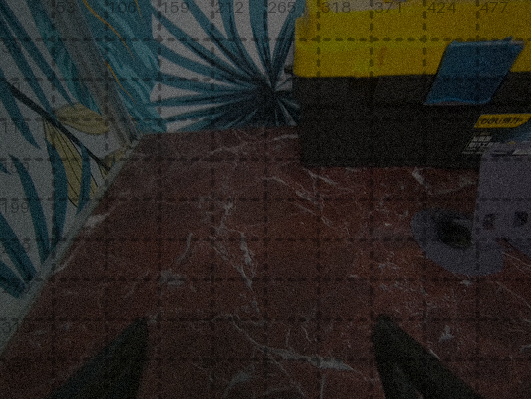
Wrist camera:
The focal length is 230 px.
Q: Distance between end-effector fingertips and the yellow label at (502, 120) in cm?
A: 36.4 centimetres from the fingertips.
